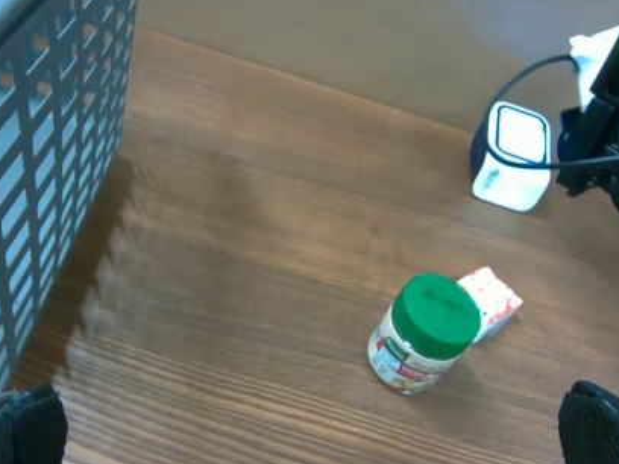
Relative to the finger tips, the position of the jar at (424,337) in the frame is higher.
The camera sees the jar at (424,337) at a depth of 363 mm.
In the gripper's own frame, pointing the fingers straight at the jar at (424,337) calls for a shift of 78 mm right and 156 mm down.
